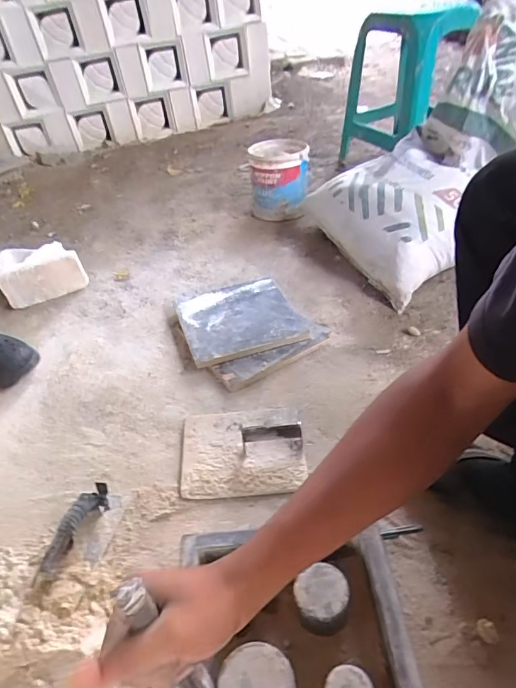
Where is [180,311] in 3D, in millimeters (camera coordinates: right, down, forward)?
(-175, -73, 1019)

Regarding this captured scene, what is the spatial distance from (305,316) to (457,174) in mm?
469

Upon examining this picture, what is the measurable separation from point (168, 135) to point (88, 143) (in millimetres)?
370

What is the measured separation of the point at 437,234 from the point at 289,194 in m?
0.515

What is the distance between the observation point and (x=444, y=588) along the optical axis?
1.946 feet

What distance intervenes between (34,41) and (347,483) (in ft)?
6.303

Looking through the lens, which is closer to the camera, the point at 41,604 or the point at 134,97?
the point at 41,604

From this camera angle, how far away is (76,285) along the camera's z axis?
116.0cm

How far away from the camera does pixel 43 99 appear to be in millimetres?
1804

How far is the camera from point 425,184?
1.037 meters

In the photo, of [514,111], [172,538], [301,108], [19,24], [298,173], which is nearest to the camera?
[172,538]

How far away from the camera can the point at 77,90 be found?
5.945ft

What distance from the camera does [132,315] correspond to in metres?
1.078

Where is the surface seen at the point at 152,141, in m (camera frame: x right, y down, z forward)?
(-0.488, -0.932, 2.115)

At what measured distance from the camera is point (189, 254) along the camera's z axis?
4.245ft

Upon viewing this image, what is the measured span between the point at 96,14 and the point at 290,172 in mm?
829

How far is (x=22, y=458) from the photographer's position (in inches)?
31.06

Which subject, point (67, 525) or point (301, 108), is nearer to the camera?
point (67, 525)

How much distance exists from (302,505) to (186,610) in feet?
0.361

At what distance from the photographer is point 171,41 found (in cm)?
194.5

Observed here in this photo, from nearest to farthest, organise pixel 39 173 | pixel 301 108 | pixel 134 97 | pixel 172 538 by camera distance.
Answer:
pixel 172 538 < pixel 39 173 < pixel 134 97 < pixel 301 108

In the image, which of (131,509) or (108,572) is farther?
(131,509)

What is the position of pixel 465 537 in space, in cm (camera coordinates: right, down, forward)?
(29.3, 27.3, 63.5)
